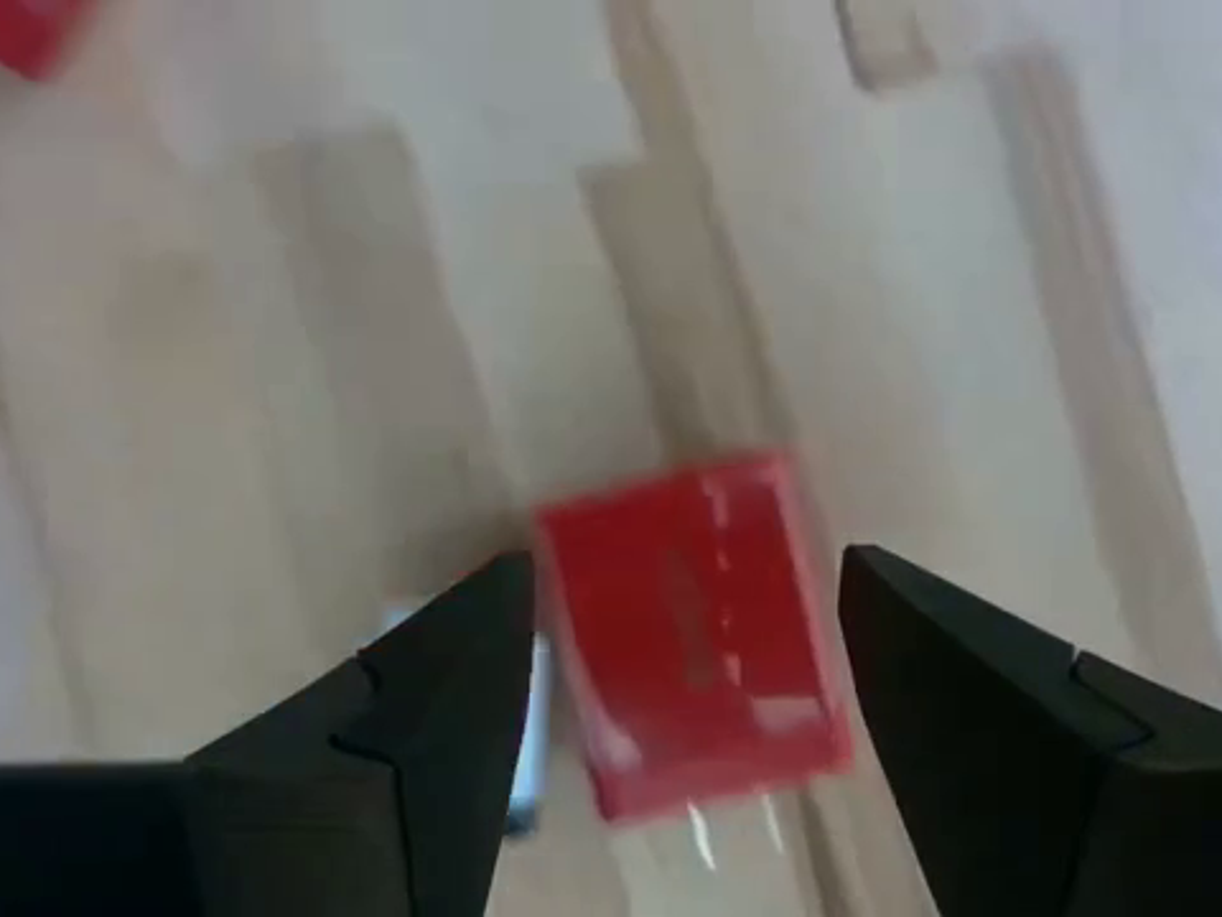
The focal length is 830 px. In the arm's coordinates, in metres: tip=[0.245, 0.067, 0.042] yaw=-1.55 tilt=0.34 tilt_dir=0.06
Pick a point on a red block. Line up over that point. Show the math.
Red block: pixel (673, 556)
Going straight down, the gripper lands at: (695, 564)
Error right in the image ≈ -0.003 m
Error up in the image ≈ 0.001 m
Image right, in the arm's axes = (cos(yaw), sin(yaw)) = (cos(-1.55), sin(-1.55)) = (0.021, -1.000)
Image up, in the arm's axes = (-sin(yaw), cos(yaw)) = (1.000, 0.021)
Move = error right · image right + error up · image up = -0.003 · (0.021, -1.000) + 0.001 · (1.000, 0.021) = (0.001, 0.003) m
Target = tip + move = (0.245, 0.067) + (0.001, 0.003) = (0.246, 0.070) m
Distance to move = √(0.001² + 0.003²) = 0.003 m
Already lined up (within 0.02 m)? 0.003 < 0.02, so yes
